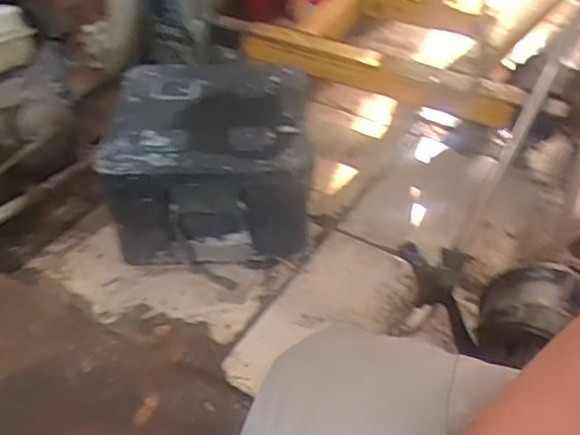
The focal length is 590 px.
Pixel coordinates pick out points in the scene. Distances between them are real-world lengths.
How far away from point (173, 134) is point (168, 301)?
0.295 m

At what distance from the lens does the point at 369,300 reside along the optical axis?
106.4cm

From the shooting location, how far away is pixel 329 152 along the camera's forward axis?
4.524ft

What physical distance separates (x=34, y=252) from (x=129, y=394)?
0.407 m

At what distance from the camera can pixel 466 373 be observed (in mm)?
357

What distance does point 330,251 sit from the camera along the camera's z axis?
45.27 inches

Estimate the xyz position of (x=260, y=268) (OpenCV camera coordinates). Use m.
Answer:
(-0.056, 0.095, 1.109)

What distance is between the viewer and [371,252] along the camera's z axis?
1.148 m

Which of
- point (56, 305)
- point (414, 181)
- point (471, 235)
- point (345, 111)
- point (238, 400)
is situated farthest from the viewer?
point (345, 111)

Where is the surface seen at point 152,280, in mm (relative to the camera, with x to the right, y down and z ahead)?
(-253, 116, 1087)

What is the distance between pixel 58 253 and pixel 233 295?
0.355 metres

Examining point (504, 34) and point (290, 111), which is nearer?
point (290, 111)

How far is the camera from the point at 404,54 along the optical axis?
1.728 m

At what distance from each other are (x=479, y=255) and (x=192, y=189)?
56.4 cm

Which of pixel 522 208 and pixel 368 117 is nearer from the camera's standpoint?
pixel 522 208

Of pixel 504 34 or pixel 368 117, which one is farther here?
pixel 368 117

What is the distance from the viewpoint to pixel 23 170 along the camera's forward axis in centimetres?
108.8

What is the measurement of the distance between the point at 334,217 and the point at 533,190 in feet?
1.353

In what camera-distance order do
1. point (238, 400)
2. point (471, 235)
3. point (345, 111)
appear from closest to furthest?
point (238, 400) < point (471, 235) < point (345, 111)

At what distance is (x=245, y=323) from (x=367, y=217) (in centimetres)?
35.9

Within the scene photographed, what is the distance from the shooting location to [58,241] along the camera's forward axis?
1.158 m

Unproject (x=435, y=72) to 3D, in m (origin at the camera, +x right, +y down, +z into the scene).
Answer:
(0.306, -0.305, 1.234)

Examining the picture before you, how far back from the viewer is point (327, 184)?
128.8cm
